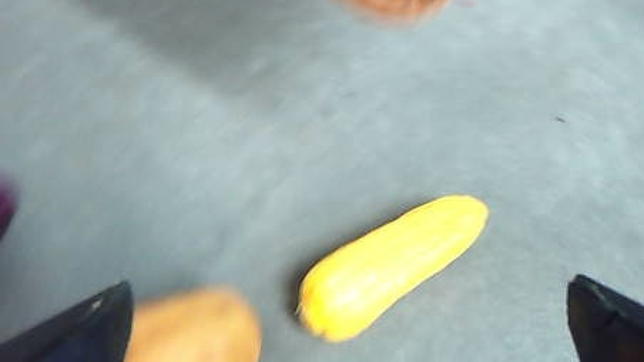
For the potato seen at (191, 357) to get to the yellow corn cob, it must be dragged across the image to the right.
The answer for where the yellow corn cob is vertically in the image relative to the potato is up.
